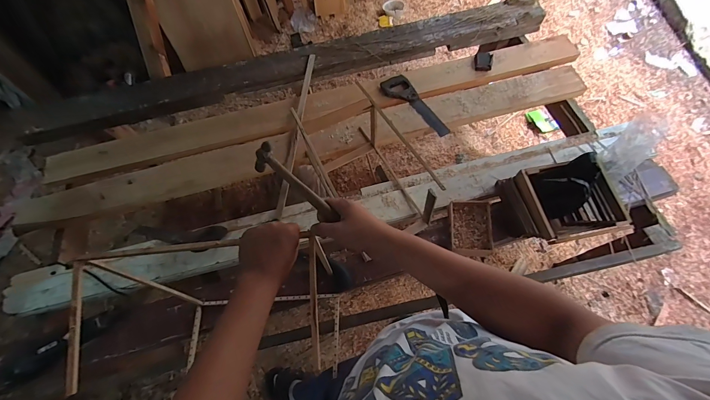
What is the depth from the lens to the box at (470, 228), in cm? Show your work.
Edges: (472, 200), (473, 257)
Physical size parallel to the image plane ≈ 16.9 cm
Size in the image = √((473 - 472)² + (257 - 200)²) = 57 px
Focal length ≈ 310 px
Distance = focal length · physical size / size in the image = 310 · 16.9 / 57 = 91.9 cm
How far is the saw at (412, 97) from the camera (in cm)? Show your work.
Edges: (382, 81), (450, 132)
Physical size parallel to the image plane ≈ 30.7 cm
Size in the image = √((450 - 382)² + (132 - 81)²) = 85 px
Distance = focal length · physical size / size in the image = 310 · 30.7 / 85 = 112.0 cm
